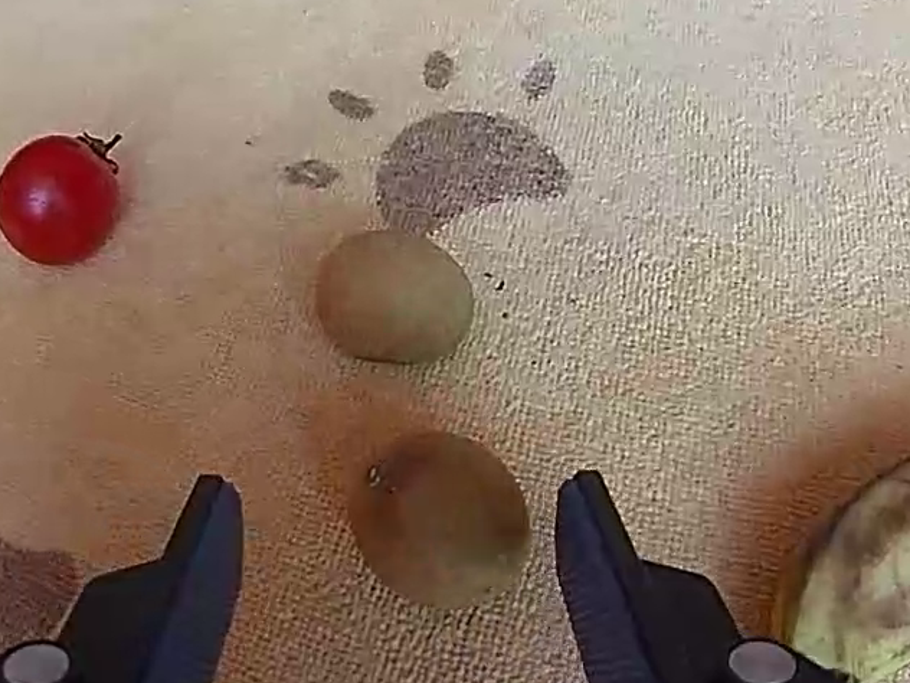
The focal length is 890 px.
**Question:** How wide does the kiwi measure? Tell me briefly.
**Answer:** 1.0 inches or so.

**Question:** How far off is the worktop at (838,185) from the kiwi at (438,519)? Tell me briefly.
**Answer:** Roughly 4.9 inches in a straight line.

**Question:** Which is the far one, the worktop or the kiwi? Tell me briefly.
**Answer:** Probably the worktop.

